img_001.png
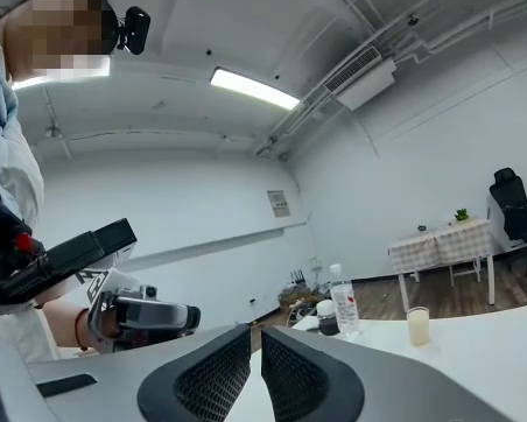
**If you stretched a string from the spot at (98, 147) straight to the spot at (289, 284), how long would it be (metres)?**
3.77 m.

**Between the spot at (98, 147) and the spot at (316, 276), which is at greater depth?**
The spot at (316, 276).

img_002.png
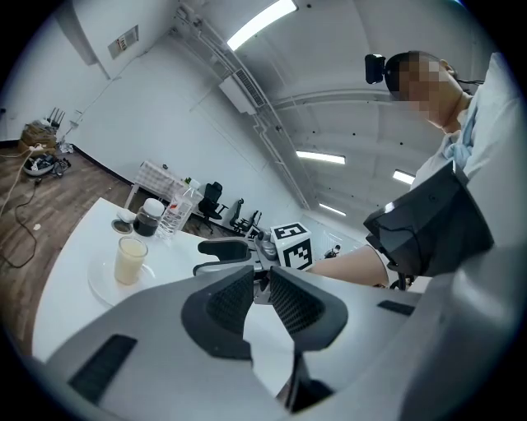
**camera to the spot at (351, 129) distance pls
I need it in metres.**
2.13 m.

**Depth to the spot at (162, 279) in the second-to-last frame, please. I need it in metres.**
1.94 m.

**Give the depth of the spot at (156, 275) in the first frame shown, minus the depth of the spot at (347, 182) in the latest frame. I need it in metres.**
-1.93 m.

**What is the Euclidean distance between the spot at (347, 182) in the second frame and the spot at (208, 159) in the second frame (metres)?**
4.44 m.

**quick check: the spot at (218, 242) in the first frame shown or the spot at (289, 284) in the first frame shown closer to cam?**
The spot at (218, 242) in the first frame shown.

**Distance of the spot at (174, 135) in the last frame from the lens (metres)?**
2.01 m.

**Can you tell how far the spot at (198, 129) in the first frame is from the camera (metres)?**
2.47 m.

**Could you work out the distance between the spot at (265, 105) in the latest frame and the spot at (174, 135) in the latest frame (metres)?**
2.15 m.

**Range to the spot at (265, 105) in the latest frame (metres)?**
2.47 m.

